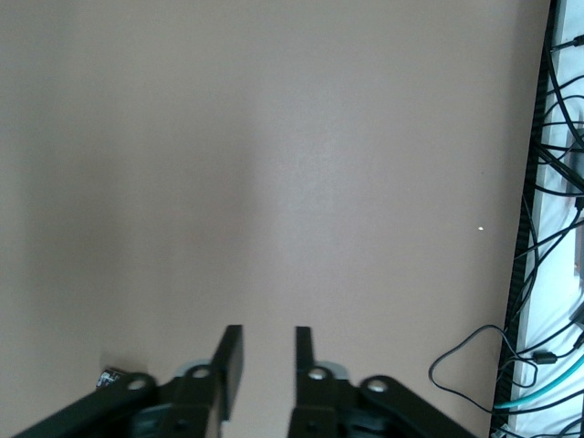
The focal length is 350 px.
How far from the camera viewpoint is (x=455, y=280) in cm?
52.2

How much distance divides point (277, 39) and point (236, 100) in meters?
0.10

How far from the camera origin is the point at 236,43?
0.47 meters

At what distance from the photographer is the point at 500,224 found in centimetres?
51.7

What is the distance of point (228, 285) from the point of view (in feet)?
1.65

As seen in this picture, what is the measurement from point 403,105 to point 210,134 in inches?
10.63

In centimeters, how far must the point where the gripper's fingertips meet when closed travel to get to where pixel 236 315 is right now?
36.0

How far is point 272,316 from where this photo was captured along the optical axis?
1.678ft

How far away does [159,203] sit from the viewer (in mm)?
485

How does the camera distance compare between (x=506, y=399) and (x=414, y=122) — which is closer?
(x=414, y=122)

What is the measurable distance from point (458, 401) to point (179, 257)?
1.569 ft

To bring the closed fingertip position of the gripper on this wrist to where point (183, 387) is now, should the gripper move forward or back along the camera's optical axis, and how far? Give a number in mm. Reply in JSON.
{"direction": "back", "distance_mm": 53}

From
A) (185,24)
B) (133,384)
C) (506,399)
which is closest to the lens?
(133,384)

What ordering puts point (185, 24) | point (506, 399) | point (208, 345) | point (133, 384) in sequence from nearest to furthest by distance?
point (133, 384) → point (185, 24) → point (208, 345) → point (506, 399)

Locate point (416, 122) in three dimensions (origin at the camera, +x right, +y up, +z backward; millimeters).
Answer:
(172, 137, -493)

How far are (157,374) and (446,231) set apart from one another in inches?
18.52

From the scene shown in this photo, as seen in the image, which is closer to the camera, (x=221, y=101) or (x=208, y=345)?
(x=221, y=101)

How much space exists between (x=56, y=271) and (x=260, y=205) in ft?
0.98

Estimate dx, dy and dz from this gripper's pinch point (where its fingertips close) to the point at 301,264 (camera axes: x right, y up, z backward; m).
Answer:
(0.021, -0.003, -0.342)

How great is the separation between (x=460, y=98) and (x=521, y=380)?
17.34 inches

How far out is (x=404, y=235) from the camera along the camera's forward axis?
1.673ft

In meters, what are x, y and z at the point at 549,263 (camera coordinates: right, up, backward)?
(0.384, -0.064, -0.526)

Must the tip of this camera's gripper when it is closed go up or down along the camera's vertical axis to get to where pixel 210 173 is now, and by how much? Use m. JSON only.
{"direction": "up", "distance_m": 0.124}

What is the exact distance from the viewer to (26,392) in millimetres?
503

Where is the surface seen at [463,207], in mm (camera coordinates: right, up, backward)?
(245, 19, -510)

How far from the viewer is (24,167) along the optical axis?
470mm

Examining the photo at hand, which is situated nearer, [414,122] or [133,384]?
[133,384]
